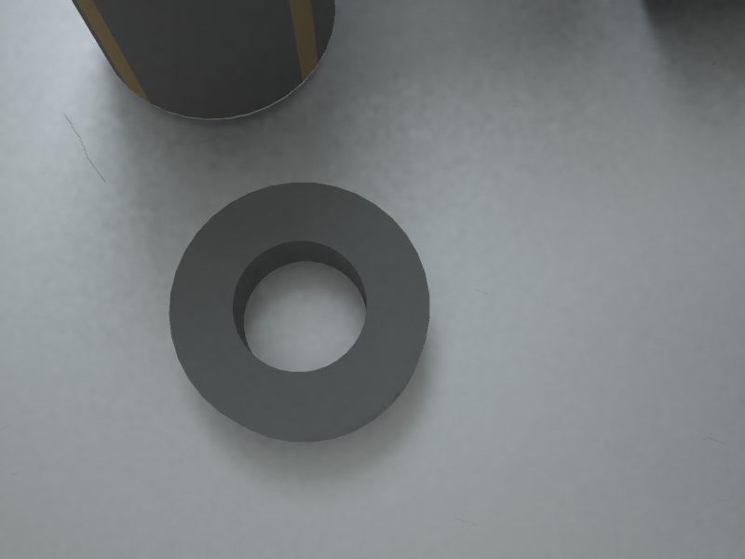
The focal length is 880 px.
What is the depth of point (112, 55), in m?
0.219
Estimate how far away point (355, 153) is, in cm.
24.0
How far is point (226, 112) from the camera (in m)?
0.233
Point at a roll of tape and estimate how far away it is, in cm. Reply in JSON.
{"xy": [271, 245], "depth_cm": 21.4}
